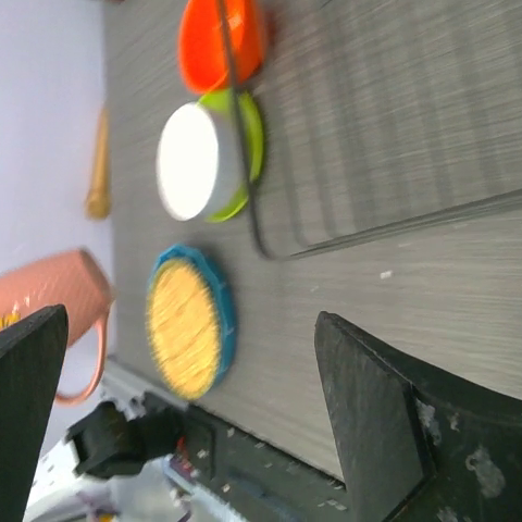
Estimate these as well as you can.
After a quarter turn to the right, which edge would the pink mug at (61, 280) be closer to, the bottom or top?

Top

From the camera's point of view, which way should the gripper move to reach the pink mug at (61, 280), left or right?

Left

